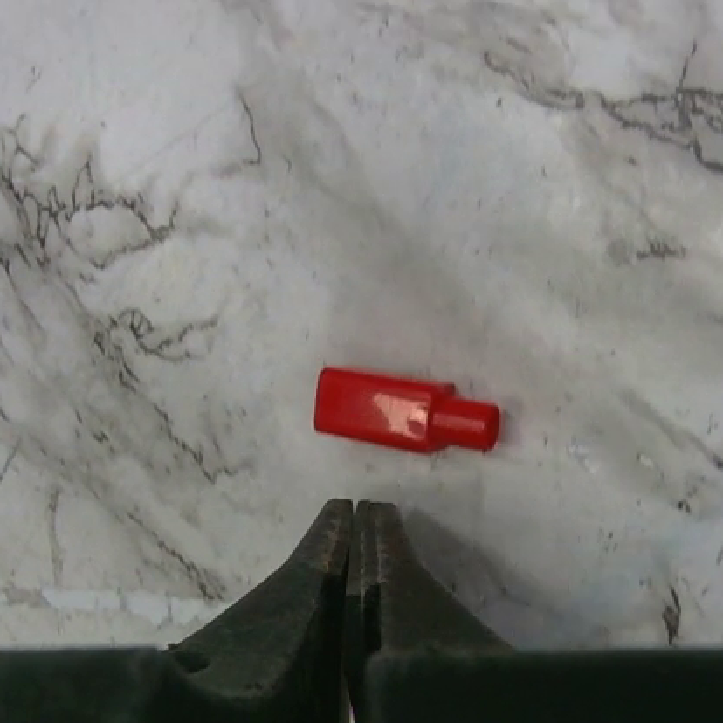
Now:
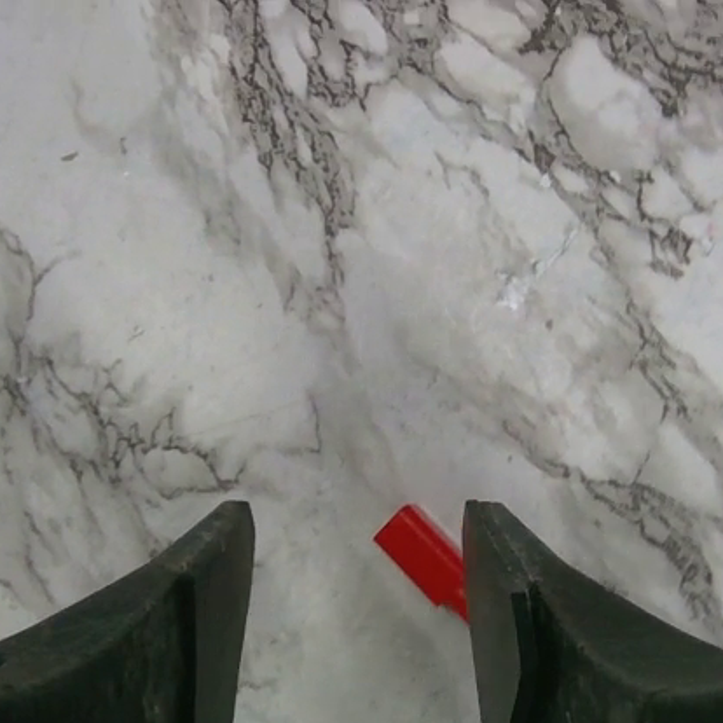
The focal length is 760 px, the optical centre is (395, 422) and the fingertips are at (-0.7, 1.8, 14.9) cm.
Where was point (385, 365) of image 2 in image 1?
[321, 23]
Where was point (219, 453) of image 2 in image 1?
[147, 196]
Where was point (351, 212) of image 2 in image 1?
out of view
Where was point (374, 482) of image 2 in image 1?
[331, 182]
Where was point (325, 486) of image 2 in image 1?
[274, 203]
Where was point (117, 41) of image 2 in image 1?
out of view
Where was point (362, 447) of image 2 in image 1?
[309, 141]
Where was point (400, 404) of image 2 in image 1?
[348, 70]
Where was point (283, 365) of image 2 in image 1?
[202, 63]
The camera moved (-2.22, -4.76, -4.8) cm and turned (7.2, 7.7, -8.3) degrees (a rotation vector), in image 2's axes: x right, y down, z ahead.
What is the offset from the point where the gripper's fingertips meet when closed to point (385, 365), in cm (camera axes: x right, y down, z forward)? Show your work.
In image 1: (321, 23)
Lens distortion: small
Without the rotation = (321, 23) rotated by (-7.2, -7.7, 8.3) degrees = (273, 119)
Parallax in y = 119 - 365 = -246 px
Pixels from centre = 119 - 422 = -303 px
Depth = (focal length · move down - pixels from centre · move ahead) / parallax = (760 · (-4.76) - (-303) · (-4.8)) / (-246) = (-3617.6 - 1454.4) / (-246) = -5072 / (-246) = 20.6 cm
Right of the camera = (x - centre x) · depth / focal length = (385 - 395) · 20.6 / 760 = -0.3 cm
Down from the camera = (y - centre y) · depth / focal length = (365 - 422) · 20.6 / 760 = -1.5 cm
Offset = (right, down, depth) - fingertips = (-0.3, -1.5, 20.6) - (-0.7, 1.8, 14.9) = (0.4, -3.3, 5.7) cm
Between the fingers? no
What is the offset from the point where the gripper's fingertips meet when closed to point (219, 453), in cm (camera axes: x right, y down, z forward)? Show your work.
In image 1: (147, 196)
Lens distortion: small
Without the rotation = (147, 196) rotated by (-7.2, -7.7, 8.3) degrees = (69, 247)
Parallax in y = 247 - 453 = -206 px
Pixels from centre = 247 - 422 = -175 px
Depth = (focal length · move down - pixels from centre · move ahead) / parallax = (760 · (-4.76) - (-175) · (-4.8)) / (-206) = (-3617.6 - 840) / (-206) = -4457.6 / (-206) = 21.6 cm
Right of the camera = (x - centre x) · depth / focal length = (219 - 395) · 21.6 / 760 = -5.0 cm
Down from the camera = (y - centre y) · depth / focal length = (453 - 422) · 21.6 / 760 = 0.9 cm
Offset = (right, down, depth) - fingertips = (-5.0, 0.9, 21.6) - (-0.7, 1.8, 14.9) = (-4.3, -0.9, 6.7) cm
Between the fingers? no
